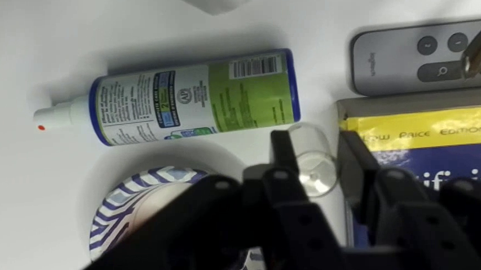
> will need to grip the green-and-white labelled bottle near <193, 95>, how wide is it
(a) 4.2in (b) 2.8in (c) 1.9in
c
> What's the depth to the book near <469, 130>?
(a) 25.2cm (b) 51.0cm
a
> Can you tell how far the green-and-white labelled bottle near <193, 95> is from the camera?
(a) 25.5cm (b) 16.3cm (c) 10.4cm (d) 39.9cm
a
